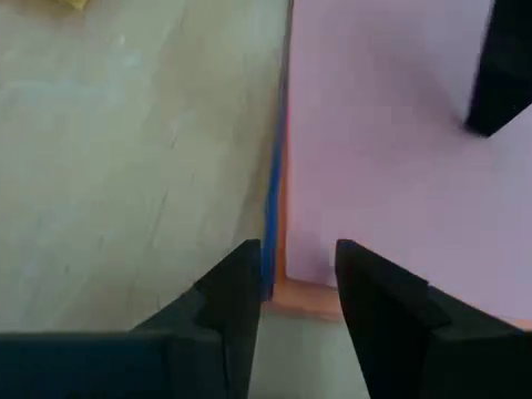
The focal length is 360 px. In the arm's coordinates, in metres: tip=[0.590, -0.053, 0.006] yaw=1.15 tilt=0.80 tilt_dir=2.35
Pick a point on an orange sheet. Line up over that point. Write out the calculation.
Orange sheet: at (303, 296)
Spot straight below the gripper: (288, 267)
Offset right in the picture ≈ 0.005 m
Offset up in the picture ≈ -0.010 m
Picture right, in the arm's axes = (cos(yaw), sin(yaw)) = (cos(1.15), sin(1.15)) = (0.408, 0.913)
Picture up, in the arm's axes = (-sin(yaw), cos(yaw)) = (-0.913, 0.408)
Move = offset right × picture right + offset up × picture up = 0.005 × (0.408, 0.913) + (-0.010) × (-0.913, 0.408) = (0.011, 0.000) m
Target = tip + move = (0.590, -0.053) + (0.011, 0.000) = (0.601, -0.053) m
Length of the move = √(0.011² + 0.000²) = 0.011 m
Already lined up (within 0.02 m)? 0.011 < 0.02, so yes
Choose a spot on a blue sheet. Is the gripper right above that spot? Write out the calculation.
Blue sheet: at (273, 211)
Spot straight below the gripper: (288, 267)
Offset right in the picture ≈ -0.006 m
Offset up in the picture ≈ 0.018 m
Picture right, in the arm's axes = (cos(yaw), sin(yaw)) = (cos(1.15), sin(1.15)) = (0.408, 0.913)
Picture up, in the arm's axes = (-sin(yaw), cos(yaw)) = (-0.913, 0.408)
Move = offset right × picture right + offset up × picture up = -0.006 × (0.408, 0.913) + 0.018 × (-0.913, 0.408) = (-0.019, 0.002) m
Target = tip + move = (0.590, -0.053) + (-0.019, 0.002) = (0.571, -0.051) m
Length of the move = √((-0.019)² + 0.002²) = 0.019 m
Lined up (within 0.02 m)? 0.019 < 0.02, so yes
